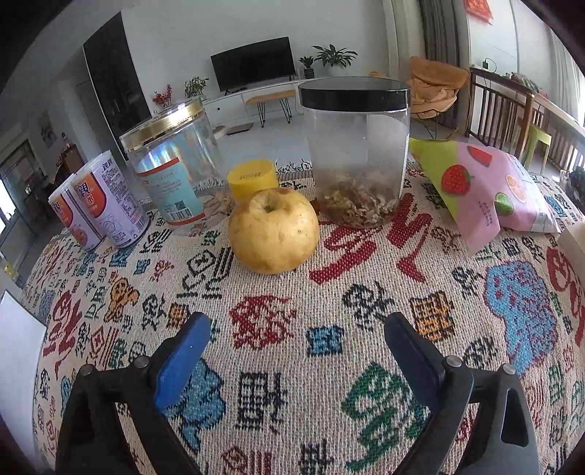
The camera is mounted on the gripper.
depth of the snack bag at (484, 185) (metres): 0.130
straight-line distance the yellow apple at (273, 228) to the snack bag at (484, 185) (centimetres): 17.4
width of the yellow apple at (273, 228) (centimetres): 6.3
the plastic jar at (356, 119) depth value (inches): 5.0
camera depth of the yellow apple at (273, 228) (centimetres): 14.1
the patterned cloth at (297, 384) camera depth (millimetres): 116
